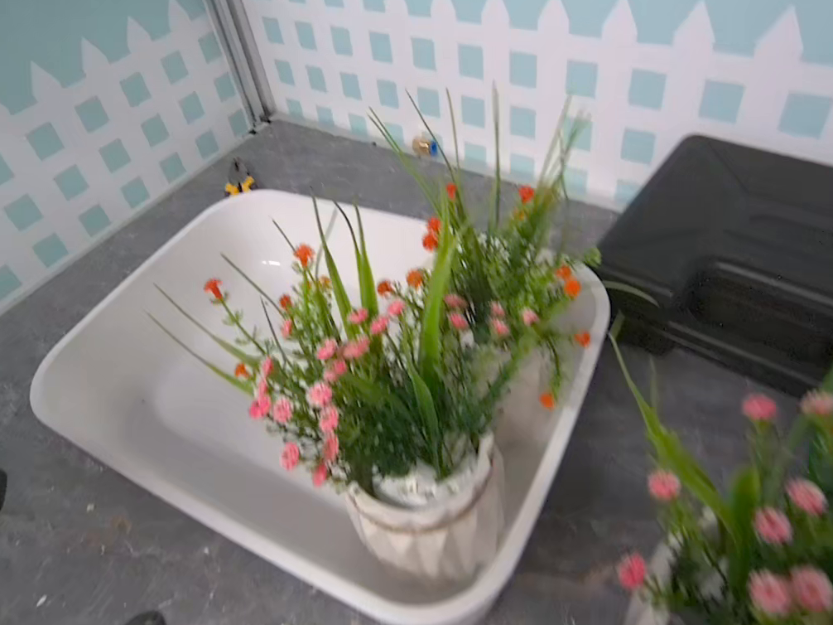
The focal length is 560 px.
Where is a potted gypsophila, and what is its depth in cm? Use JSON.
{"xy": [820, 545], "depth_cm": 17.6}
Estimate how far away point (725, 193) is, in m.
0.416
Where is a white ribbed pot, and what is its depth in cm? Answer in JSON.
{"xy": [434, 542], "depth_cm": 28.1}
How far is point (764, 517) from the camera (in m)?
0.179
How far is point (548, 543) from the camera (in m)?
0.334
